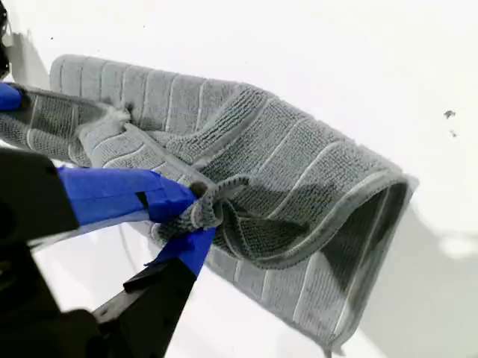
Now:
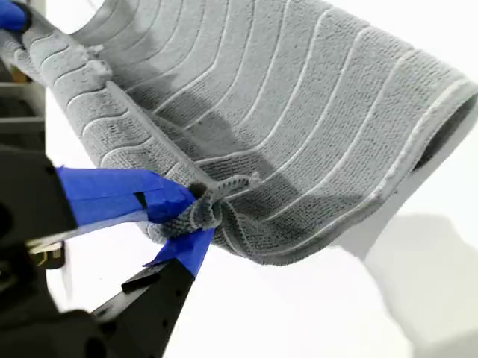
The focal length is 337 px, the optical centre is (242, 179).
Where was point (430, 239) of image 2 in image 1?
out of view
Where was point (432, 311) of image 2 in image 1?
out of view
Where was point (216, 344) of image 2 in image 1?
out of view
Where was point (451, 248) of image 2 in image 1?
out of view
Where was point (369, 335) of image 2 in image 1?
out of view
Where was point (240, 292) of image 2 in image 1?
out of view
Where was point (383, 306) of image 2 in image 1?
out of view
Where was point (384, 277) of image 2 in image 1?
out of view
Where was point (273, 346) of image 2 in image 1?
out of view
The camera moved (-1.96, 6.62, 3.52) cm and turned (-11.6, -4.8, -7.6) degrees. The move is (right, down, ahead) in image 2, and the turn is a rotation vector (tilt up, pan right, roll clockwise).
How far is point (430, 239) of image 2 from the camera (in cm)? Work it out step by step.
In image 1: out of view, so can't triangulate
Depth ≈ 17.1 cm
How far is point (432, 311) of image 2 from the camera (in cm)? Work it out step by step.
In image 1: out of view, so can't triangulate
Depth ≈ 17.5 cm
